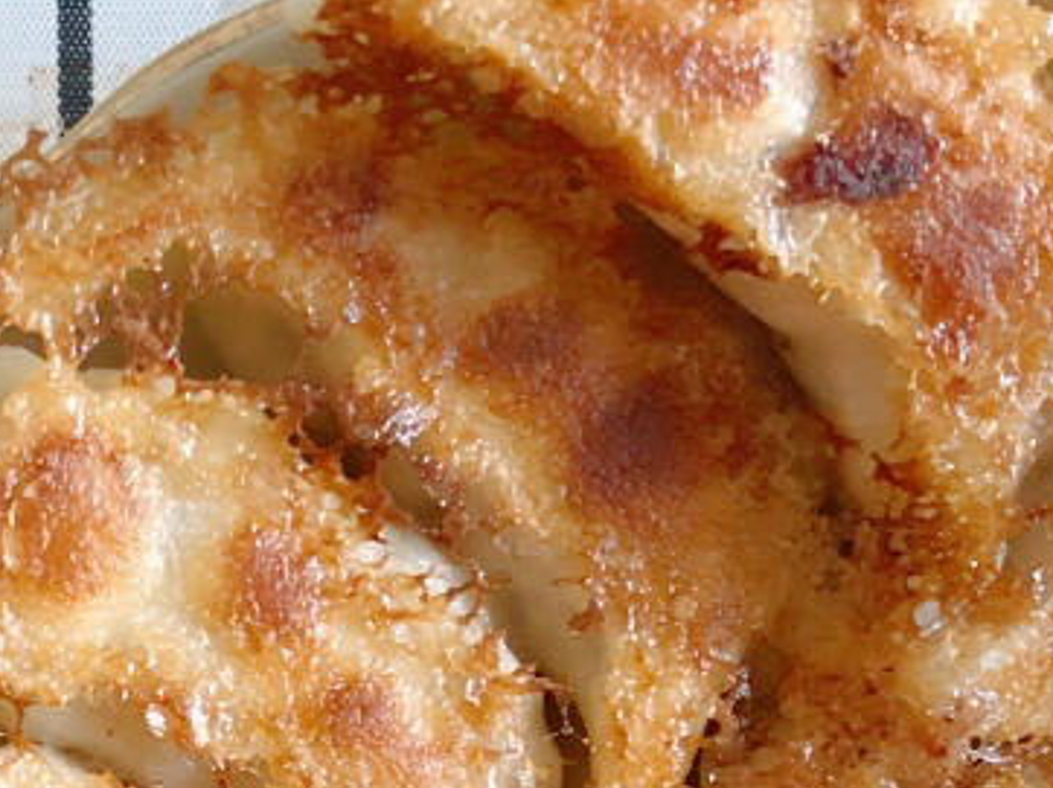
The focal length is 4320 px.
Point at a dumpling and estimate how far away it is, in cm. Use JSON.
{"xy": [426, 391], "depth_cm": 40.3}
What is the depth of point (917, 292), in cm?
39.5
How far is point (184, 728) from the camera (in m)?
0.401
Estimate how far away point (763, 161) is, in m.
0.393
